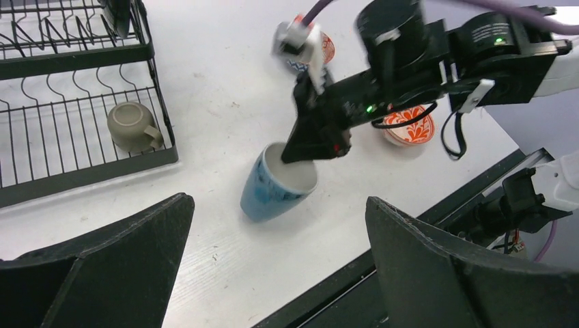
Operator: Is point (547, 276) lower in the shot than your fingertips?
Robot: yes
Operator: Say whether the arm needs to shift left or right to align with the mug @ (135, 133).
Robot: left
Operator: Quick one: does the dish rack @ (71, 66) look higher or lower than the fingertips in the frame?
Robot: higher
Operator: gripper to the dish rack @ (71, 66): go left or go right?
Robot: left
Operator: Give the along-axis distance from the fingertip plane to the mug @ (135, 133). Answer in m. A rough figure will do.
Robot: 0.22
